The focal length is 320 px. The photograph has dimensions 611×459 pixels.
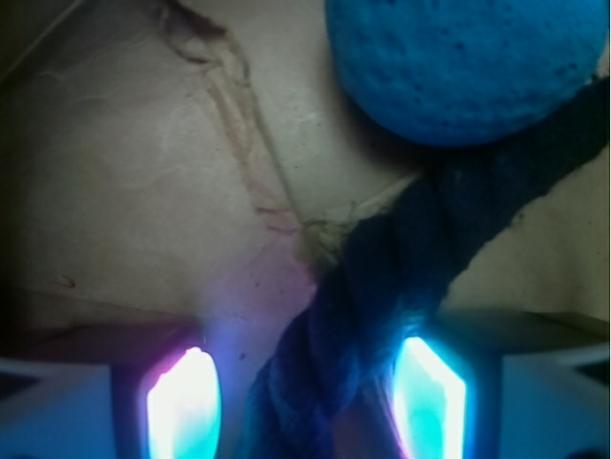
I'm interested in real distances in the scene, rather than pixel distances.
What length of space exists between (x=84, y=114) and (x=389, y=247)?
6.9 cm

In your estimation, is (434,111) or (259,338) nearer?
(434,111)

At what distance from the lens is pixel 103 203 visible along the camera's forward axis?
0.216 feet

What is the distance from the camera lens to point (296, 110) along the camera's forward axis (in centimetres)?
7.0

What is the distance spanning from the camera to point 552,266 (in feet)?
0.24

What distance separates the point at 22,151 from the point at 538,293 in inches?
4.87

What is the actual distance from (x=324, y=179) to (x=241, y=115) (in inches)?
0.88

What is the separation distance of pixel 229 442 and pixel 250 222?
47mm

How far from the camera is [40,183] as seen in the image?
0.06 m

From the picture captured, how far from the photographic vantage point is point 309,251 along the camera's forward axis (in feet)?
0.23

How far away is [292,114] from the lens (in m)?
0.07

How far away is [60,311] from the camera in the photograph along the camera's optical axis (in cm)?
6.6

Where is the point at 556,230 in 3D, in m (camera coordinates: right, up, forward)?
(0.066, 0.001, 0.074)

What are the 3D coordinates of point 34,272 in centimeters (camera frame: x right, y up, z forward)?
(-5.6, -0.9, 6.5)

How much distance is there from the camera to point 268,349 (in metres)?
0.07

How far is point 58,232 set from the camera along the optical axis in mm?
65

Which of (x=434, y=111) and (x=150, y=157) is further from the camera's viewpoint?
(x=150, y=157)

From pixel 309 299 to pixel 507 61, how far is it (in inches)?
2.13

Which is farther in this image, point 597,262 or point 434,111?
point 597,262

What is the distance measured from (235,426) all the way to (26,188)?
0.223ft

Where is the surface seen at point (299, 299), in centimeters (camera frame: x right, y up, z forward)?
(0.2, -1.5, 6.9)
